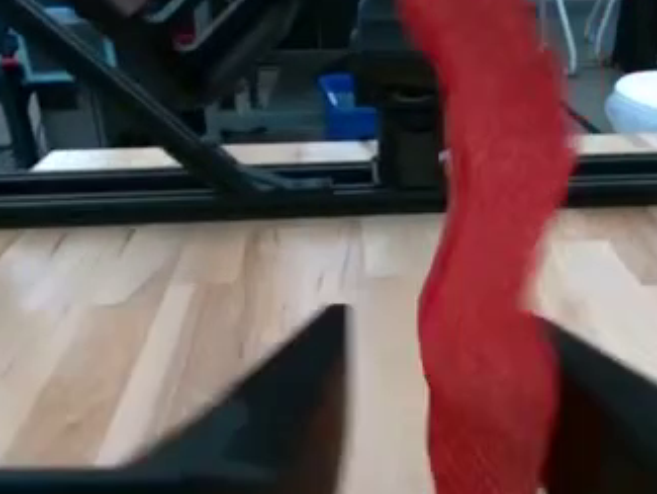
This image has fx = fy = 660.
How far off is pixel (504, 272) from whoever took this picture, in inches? 3.0
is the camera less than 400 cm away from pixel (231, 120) yes
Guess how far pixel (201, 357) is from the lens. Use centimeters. 36.3
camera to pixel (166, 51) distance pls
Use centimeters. 12.7
